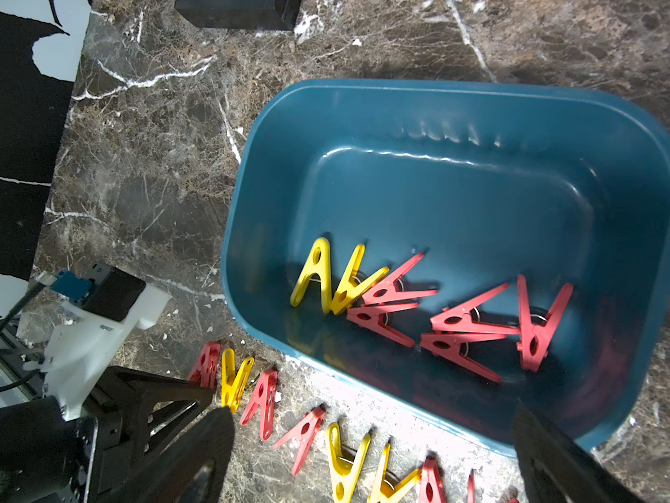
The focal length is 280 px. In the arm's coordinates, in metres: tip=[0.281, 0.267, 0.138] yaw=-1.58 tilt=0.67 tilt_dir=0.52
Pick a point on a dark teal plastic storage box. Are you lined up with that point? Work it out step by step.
Dark teal plastic storage box: pixel (452, 113)
Where the gripper would land if lowered vertically: (430, 352)
Gap right in the picture ~ 0.022 m
Gap up in the picture ~ 0.137 m
Picture right, in the arm's axes = (cos(yaw), sin(yaw)) = (cos(-1.58), sin(-1.58)) = (-0.009, -1.000)
Picture up, in the arm's axes = (-sin(yaw), cos(yaw)) = (1.000, -0.009)
Move = gap right * picture right + gap up * picture up = 0.022 * (-0.009, -1.000) + 0.137 * (1.000, -0.009) = (0.137, -0.023) m
Goal = tip + move = (0.281, 0.267) + (0.137, -0.023) = (0.418, 0.244) m
Distance to move = sqrt(0.137**2 + (-0.023)**2) = 0.139 m
Lined up (within 0.02 m)? 0.139 >= 0.02, so no
